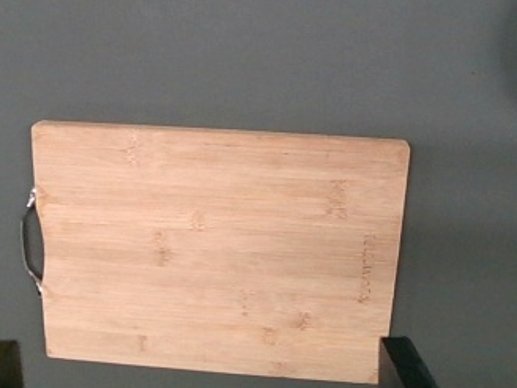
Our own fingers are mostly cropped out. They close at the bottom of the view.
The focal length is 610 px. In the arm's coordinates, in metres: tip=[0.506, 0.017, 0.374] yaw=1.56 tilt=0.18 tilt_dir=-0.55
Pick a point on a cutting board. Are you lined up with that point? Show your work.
Cutting board: at (234, 251)
Where the gripper would land: (269, 112)
Gap right in the image: about -0.033 m
Gap up in the image: about -0.126 m
Image right, in the arm's axes = (cos(yaw), sin(yaw)) = (cos(1.56), sin(1.56)) = (0.011, 1.000)
Image up, in the arm's axes = (-sin(yaw), cos(yaw)) = (-1.000, 0.011)
Move = gap right * image right + gap up * image up = -0.033 * (0.011, 1.000) + (-0.126) * (-1.000, 0.011) = (0.126, -0.034) m
New position = tip + move = (0.506, 0.017) + (0.126, -0.034) = (0.632, -0.017) m
Distance to move = sqrt(0.126^2 + (-0.034)^2) = 0.131 m
Lined up (within 0.02 m)? 0.131 >= 0.02, so no
